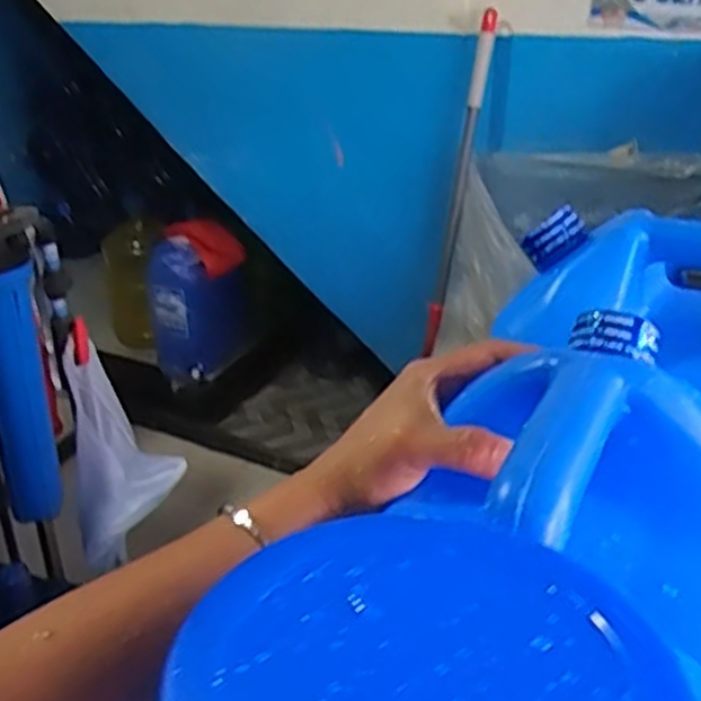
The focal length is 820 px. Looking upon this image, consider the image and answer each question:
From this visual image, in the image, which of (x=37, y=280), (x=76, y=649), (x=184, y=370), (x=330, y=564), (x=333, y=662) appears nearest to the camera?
(x=333, y=662)

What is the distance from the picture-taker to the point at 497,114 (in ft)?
5.721

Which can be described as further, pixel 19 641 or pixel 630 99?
pixel 630 99

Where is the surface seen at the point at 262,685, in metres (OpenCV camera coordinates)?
(-0.020, 0.076, 0.191)

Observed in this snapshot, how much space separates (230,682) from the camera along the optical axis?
193 mm

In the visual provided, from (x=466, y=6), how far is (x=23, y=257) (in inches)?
41.43

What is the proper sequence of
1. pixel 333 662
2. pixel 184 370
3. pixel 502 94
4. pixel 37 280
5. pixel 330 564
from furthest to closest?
pixel 184 370 > pixel 502 94 > pixel 37 280 > pixel 330 564 > pixel 333 662

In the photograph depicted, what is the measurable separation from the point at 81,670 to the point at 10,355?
4.293 feet

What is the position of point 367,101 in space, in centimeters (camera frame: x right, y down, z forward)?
(4.5, -65.3, 213.3)

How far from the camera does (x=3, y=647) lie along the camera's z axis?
33.5cm

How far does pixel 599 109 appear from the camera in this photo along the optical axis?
1.674 m

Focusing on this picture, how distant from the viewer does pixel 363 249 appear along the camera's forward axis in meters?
2.481

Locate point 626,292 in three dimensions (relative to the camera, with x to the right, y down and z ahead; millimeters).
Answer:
(163, -35, 500)

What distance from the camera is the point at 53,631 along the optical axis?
337 mm

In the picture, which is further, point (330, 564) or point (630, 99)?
point (630, 99)

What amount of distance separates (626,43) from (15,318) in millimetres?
1266

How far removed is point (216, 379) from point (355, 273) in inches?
22.91

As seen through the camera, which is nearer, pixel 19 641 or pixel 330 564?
pixel 330 564

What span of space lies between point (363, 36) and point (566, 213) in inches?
64.21

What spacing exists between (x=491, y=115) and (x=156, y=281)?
3.999ft

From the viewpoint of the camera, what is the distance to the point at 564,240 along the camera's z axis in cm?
53.4

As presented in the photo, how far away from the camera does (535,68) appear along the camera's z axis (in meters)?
1.676

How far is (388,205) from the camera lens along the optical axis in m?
2.371
